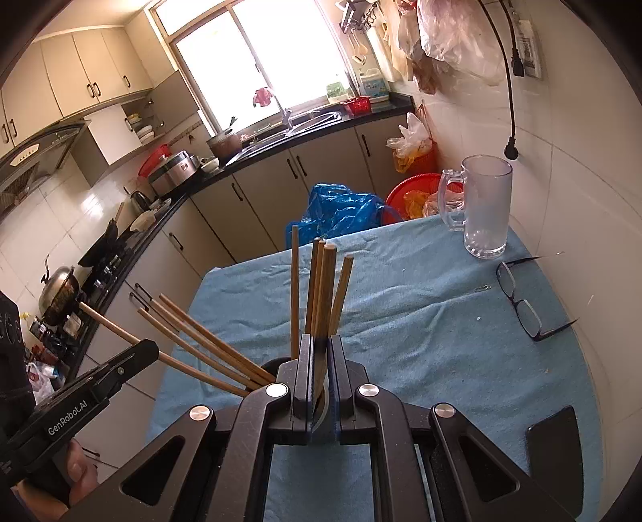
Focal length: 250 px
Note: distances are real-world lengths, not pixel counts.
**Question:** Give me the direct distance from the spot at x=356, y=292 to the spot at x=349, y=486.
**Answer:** About 284 mm, straight-line.

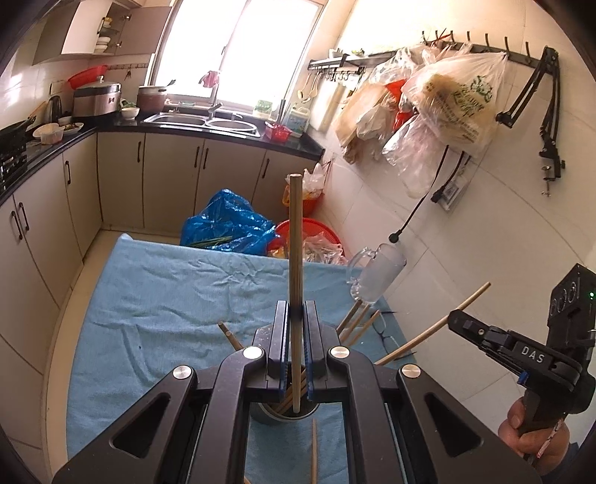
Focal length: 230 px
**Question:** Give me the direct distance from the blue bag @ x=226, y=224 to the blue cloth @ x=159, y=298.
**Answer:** About 496 mm, straight-line.

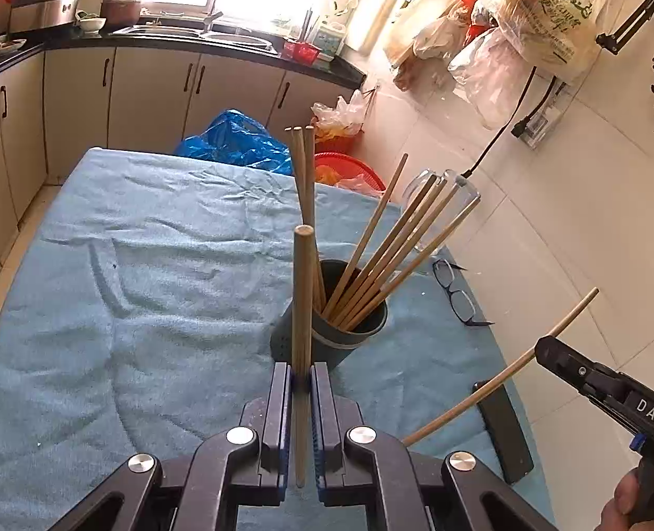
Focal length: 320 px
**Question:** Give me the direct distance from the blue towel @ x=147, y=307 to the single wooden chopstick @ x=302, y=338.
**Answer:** About 244 mm, straight-line.

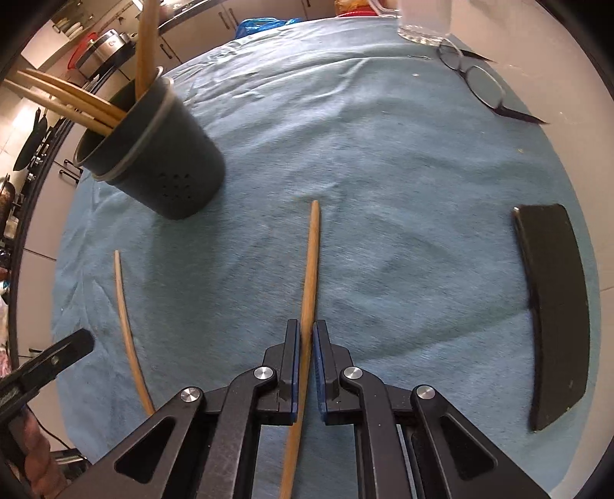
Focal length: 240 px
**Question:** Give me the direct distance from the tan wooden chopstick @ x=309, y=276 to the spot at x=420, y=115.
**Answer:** About 161 mm, straight-line.

